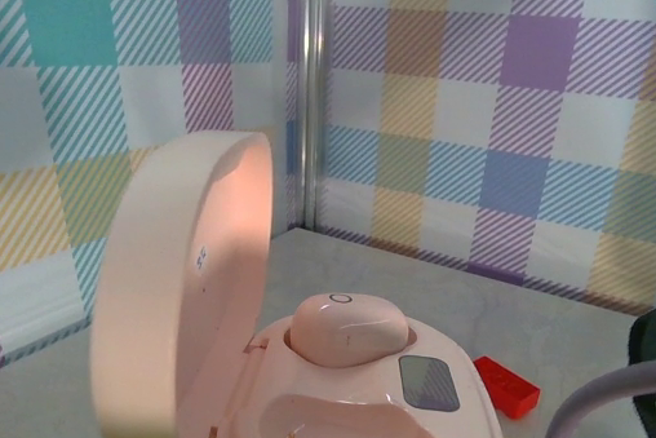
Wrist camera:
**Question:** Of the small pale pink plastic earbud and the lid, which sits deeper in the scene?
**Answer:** the small pale pink plastic earbud

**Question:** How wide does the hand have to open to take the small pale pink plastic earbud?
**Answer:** approximately 12 millimetres

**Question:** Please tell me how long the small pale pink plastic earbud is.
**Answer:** approximately 20 millimetres

